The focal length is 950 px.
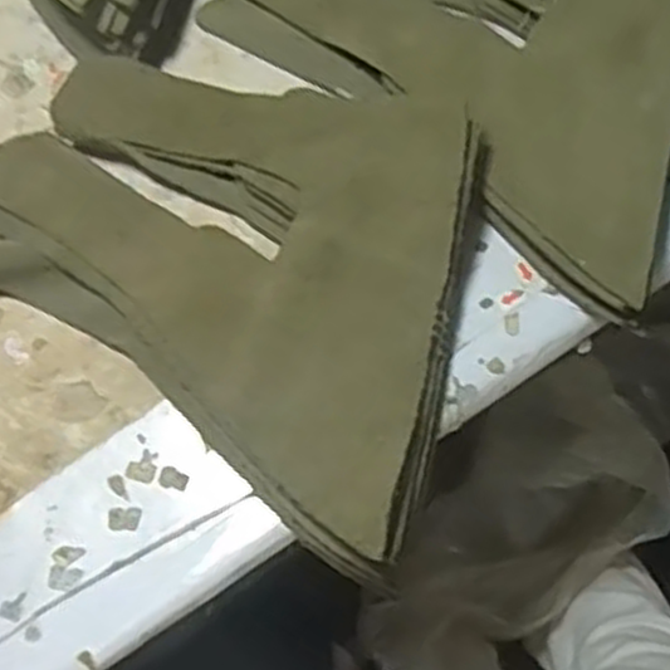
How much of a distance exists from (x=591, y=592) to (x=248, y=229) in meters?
0.269

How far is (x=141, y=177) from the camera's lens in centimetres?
37.4

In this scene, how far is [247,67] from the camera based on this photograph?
385mm

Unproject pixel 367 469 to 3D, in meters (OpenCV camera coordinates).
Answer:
(0.010, 0.042, 0.300)

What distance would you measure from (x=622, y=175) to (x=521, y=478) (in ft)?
0.498

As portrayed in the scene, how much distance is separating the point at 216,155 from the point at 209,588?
0.153m

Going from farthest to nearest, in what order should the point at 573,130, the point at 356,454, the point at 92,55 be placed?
the point at 92,55, the point at 573,130, the point at 356,454

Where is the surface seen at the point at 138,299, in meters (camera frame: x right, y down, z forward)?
(-0.067, -0.012, 0.336)

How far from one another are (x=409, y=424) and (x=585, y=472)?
15.7 cm

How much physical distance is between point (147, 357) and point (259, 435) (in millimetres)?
52

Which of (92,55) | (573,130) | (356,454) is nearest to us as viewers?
(356,454)

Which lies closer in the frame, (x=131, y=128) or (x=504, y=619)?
(x=131, y=128)

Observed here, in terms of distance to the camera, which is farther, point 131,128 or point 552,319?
point 131,128

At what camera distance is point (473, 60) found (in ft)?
1.174

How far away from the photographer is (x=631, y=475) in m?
0.445

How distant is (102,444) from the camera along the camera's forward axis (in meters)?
0.337

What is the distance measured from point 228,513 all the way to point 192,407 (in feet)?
0.125

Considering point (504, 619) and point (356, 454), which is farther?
point (504, 619)

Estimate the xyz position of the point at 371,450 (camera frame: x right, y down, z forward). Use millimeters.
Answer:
(12, 37, 304)

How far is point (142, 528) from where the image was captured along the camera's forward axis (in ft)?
1.066

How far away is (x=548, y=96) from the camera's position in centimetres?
34.7

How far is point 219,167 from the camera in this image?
35.8 centimetres

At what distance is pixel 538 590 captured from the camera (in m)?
0.479
